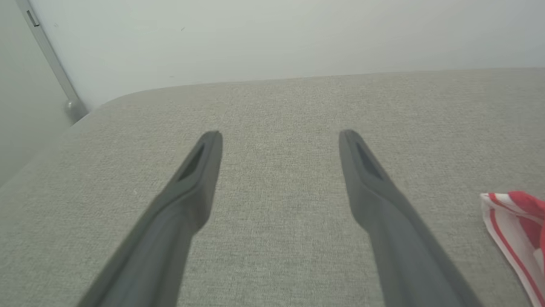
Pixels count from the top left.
I want to know how far pixel x=496, y=20 is from the camera.
[a] 134.6cm
[b] 84.4cm
[c] 214.6cm
[d] 53.0cm
-> [d]
I want to know how far pixel x=111, y=114 is from the camera.
[a] 21.3cm
[b] 44.5cm
-> [b]
I want to know how far pixel x=376, y=298 is from the camera.
[a] 40.9cm
[b] 8.6cm
[c] 89.3cm
[d] 18.7cm
-> [d]
